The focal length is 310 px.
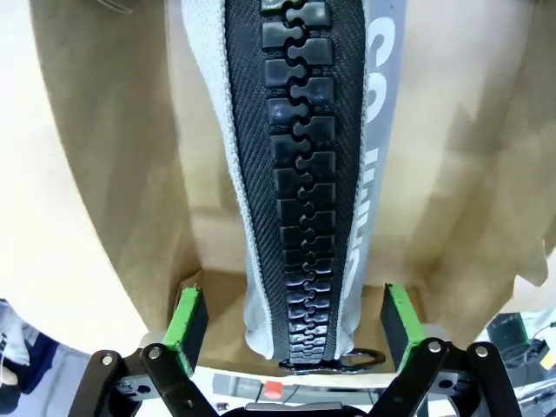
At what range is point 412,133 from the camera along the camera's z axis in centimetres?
15.8

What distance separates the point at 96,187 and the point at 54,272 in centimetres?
7.0

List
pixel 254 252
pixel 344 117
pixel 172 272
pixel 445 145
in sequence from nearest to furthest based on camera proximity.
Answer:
pixel 344 117 → pixel 254 252 → pixel 445 145 → pixel 172 272

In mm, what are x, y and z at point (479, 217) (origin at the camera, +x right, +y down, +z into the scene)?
(117, 1, 158)

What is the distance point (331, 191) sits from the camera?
0.078 meters

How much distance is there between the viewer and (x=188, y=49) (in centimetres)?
13.7

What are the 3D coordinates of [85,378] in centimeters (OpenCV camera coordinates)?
(-6.1, 5.2, 7.8)

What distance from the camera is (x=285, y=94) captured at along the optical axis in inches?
2.56

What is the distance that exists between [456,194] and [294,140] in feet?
0.502

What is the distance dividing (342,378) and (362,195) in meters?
0.149

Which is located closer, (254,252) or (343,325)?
(254,252)

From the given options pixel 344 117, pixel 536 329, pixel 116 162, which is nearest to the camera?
pixel 344 117

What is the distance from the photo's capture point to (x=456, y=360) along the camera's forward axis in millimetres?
86

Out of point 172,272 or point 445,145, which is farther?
point 172,272

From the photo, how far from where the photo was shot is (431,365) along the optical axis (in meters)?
0.083

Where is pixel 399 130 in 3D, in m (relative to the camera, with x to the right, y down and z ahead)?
(0.065, -0.046, 0.158)

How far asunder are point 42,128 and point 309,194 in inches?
3.38

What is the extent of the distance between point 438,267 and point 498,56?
15.0 cm

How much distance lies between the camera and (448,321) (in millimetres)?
180

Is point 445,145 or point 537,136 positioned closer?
point 537,136

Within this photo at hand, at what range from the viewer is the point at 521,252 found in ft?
0.370

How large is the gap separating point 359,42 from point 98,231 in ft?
0.361

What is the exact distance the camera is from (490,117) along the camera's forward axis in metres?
0.139
